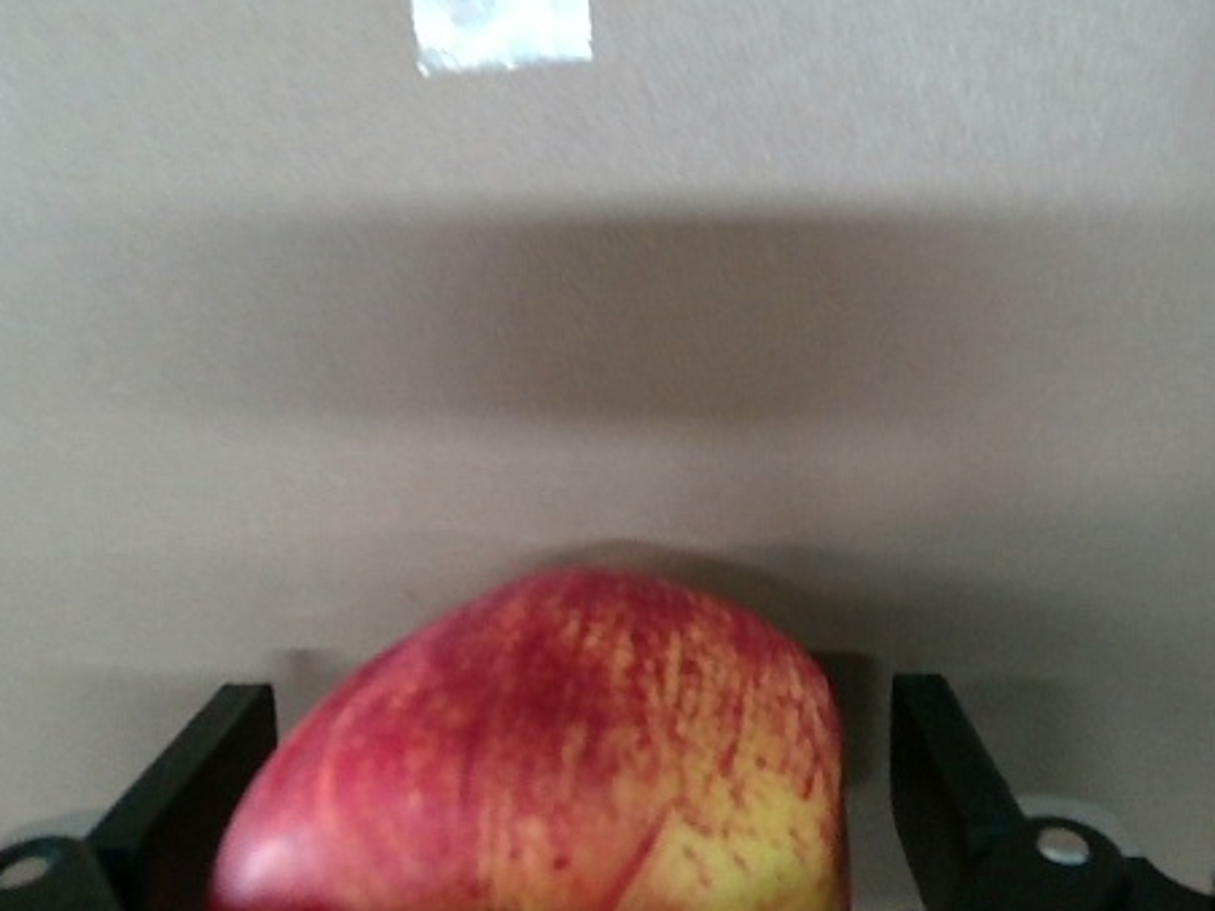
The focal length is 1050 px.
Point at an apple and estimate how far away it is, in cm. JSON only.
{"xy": [590, 756], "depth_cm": 9.9}
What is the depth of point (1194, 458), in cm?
14.0
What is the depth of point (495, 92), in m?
0.14
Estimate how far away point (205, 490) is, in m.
0.15
